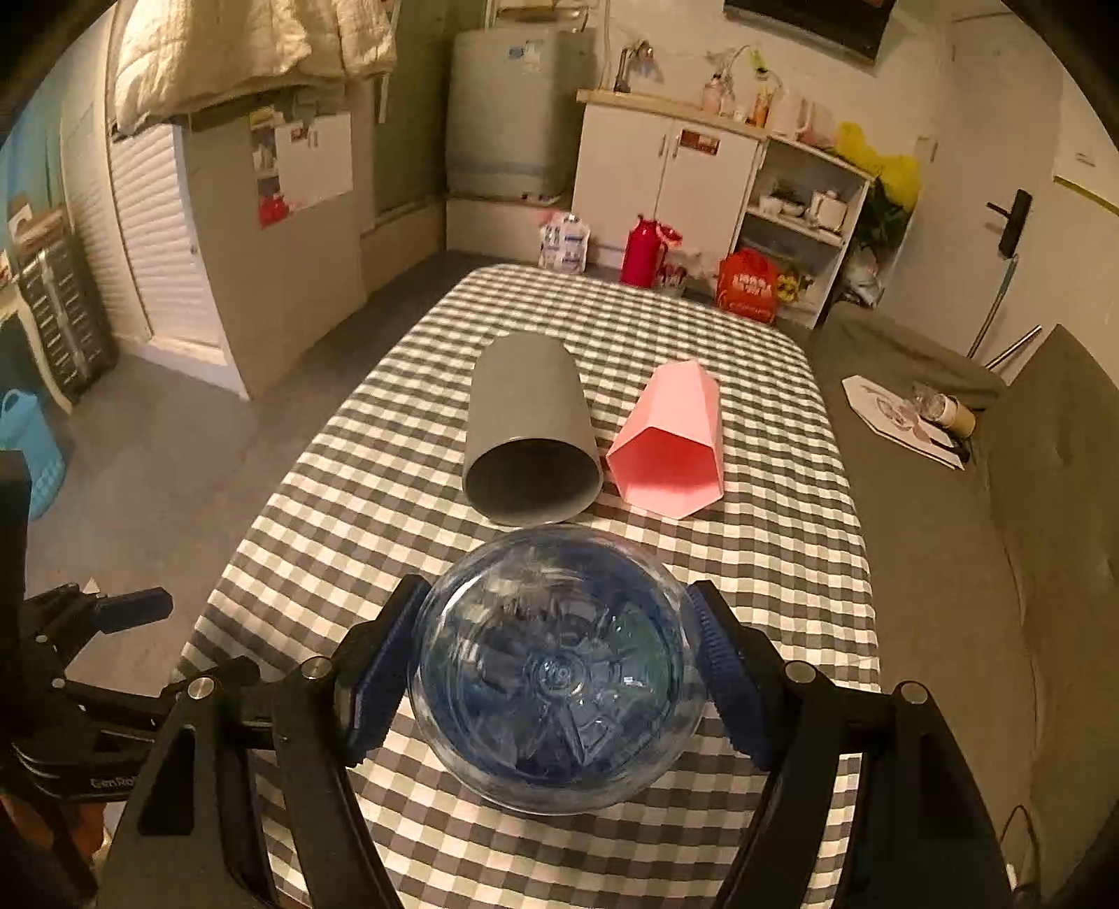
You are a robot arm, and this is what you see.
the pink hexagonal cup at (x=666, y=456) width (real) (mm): 58
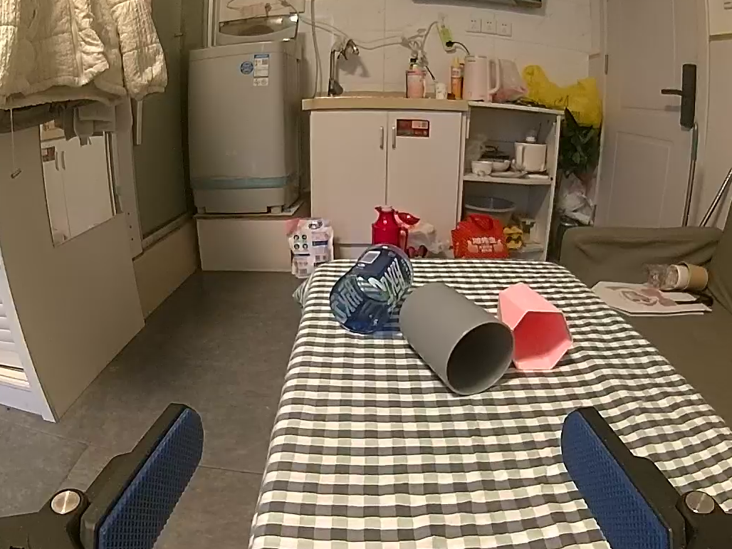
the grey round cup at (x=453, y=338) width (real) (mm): 65
